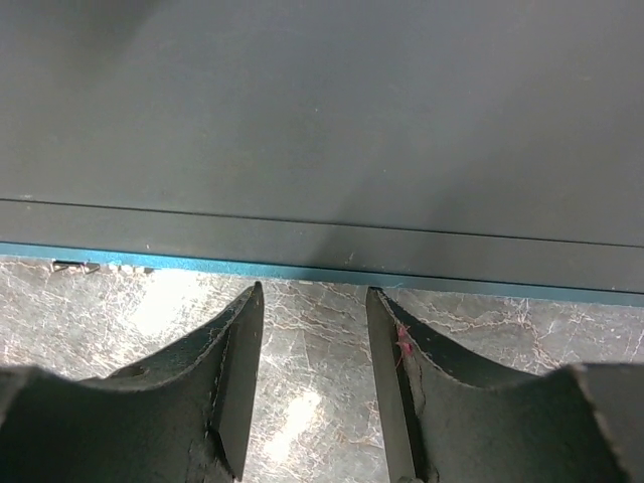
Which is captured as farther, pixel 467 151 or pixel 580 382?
pixel 467 151

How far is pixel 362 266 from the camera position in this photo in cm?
13.7

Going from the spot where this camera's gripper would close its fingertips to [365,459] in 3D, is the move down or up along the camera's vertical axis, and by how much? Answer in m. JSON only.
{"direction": "down", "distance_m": 0.083}

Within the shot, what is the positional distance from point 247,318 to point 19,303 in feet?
0.488

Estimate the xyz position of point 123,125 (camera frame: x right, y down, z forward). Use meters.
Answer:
(-0.070, -0.042, 0.139)

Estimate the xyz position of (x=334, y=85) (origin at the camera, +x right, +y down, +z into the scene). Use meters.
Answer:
(0.005, -0.054, 0.134)

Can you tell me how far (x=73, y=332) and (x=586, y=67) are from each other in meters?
0.240

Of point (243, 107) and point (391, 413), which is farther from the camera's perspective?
point (243, 107)

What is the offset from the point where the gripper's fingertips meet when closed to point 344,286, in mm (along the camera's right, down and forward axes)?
(13, -1, 33)

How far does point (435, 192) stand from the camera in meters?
0.134

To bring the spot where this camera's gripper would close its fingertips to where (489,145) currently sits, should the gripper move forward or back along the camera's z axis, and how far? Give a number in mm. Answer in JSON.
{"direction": "back", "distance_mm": 18}

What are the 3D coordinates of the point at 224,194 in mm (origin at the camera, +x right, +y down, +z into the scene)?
(-34, -17, 139)

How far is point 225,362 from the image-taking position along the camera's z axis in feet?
0.293

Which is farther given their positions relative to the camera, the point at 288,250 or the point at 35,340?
the point at 35,340

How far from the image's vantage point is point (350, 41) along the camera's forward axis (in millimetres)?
132

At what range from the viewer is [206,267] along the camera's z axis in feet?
0.462

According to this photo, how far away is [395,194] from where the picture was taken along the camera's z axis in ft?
0.443

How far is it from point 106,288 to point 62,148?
74 millimetres

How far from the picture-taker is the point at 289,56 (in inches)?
5.27

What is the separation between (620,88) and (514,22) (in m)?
0.040

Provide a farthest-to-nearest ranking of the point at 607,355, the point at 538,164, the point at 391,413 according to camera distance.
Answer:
the point at 607,355 → the point at 538,164 → the point at 391,413

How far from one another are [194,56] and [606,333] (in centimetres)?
20.7

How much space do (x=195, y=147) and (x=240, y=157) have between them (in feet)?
0.054

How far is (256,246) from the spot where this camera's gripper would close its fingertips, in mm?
30

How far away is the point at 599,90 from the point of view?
127 mm

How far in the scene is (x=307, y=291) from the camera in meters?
0.183

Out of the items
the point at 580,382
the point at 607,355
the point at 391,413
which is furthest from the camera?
the point at 607,355
